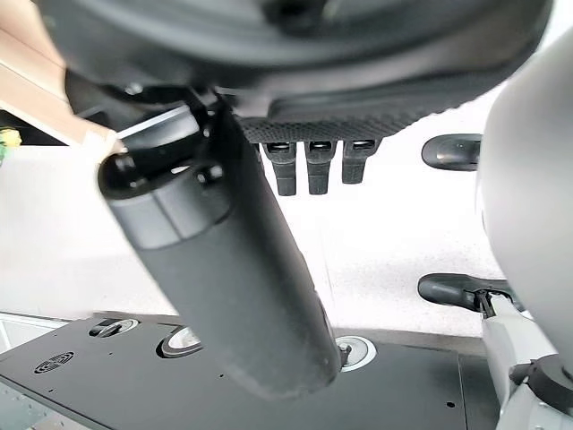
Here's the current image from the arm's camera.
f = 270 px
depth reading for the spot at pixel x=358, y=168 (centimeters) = 16.3
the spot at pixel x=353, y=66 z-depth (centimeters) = 4.7
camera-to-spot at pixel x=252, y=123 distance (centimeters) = 7.0
